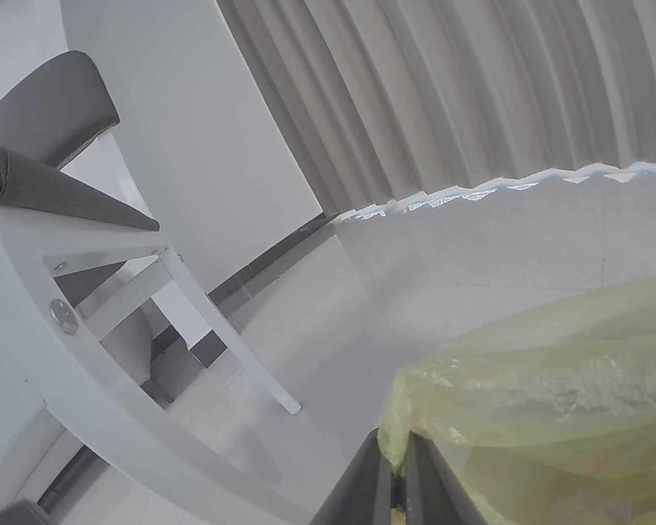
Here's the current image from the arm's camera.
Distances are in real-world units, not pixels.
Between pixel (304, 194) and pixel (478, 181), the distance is 126.7 cm.
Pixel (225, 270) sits 170.8 cm from the camera.
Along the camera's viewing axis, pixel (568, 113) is 66.6 cm out.
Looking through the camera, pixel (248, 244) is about 178.5 cm away.
